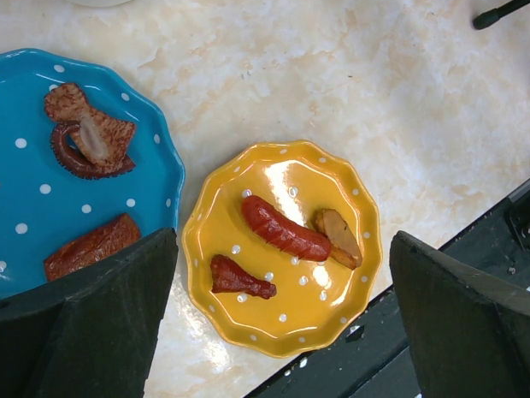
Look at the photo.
**Question:** Can you tell me whether the red sausage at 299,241 or the yellow plate at 304,180 is farther from the gripper's fingertips?
**Answer:** The yellow plate

**Question:** In the frame, is the red sausage to the right or to the left of the blue dotted plate at 2,205?
**Answer:** Right

**Question:** Is the gripper's fingertip position short of the blue dotted plate at 2,205 after moving 6cm forward? Answer yes or no.
**Answer:** Yes

